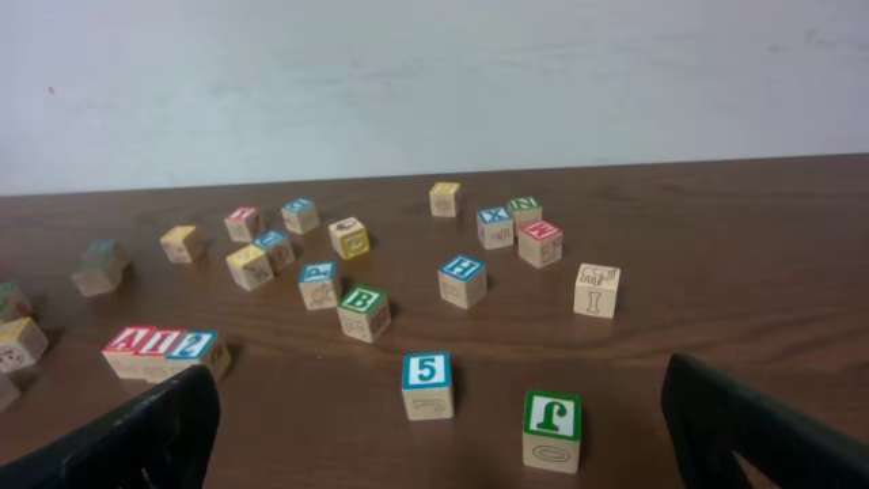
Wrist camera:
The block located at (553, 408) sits 17.5 centimeters from the gripper's fingertips.
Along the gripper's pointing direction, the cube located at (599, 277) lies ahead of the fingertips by 22.4 centimeters.
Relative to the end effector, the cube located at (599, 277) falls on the right.
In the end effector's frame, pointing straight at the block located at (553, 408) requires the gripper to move down.
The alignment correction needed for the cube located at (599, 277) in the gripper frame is 12.8 centimeters right and 9.3 centimeters down.
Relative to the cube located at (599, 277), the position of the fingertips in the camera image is lower.
